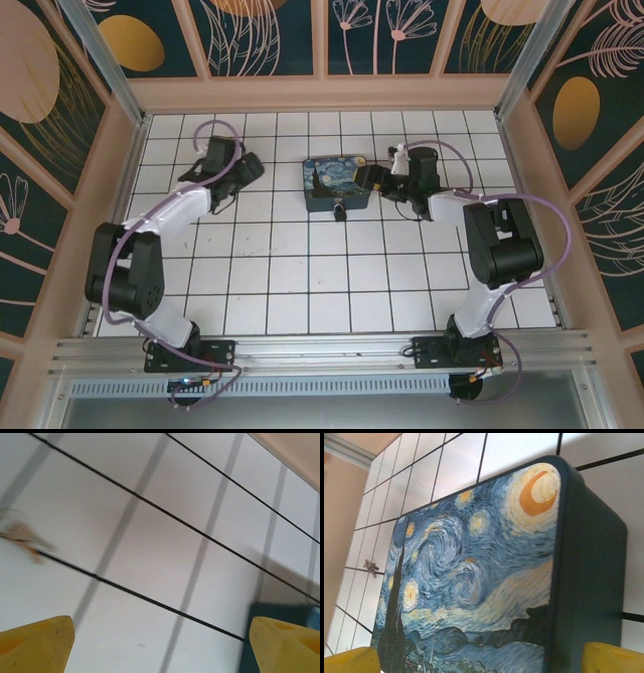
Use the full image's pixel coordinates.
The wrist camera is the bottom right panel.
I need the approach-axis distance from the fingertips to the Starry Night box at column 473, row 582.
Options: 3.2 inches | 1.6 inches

1.6 inches

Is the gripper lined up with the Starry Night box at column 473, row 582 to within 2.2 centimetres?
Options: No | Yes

Yes

